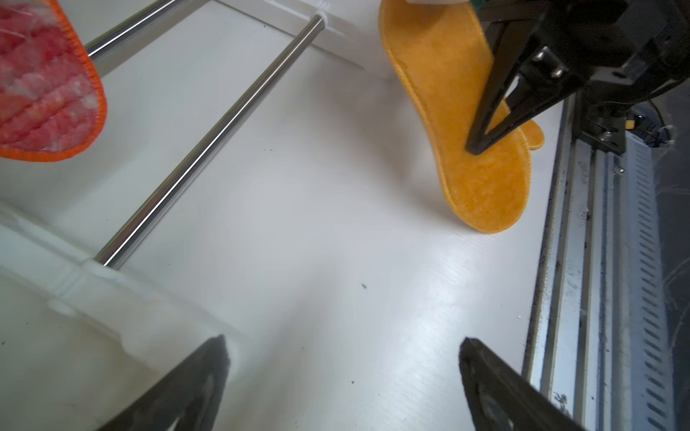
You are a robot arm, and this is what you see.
Question: Measured from the camera, is pixel column 503, row 347 farther than pixel column 546, row 171?
Answer: No.

Question: Measured from the camera, is pixel column 290, row 80 farther than pixel column 86, row 373?
Answer: Yes.

Question: Measured from the camera, is pixel column 285, row 138 farther than pixel column 230, row 227?
Answer: Yes.

Question: Give me the range from the camera to pixel column 505, row 311. Measure in inches. Digits only.
Answer: 9.0

Question: Estimate how far pixel column 86, row 373 lies from pixel column 503, row 347 in the physical scene. Measure in inches. Digits only.
Answer: 12.8

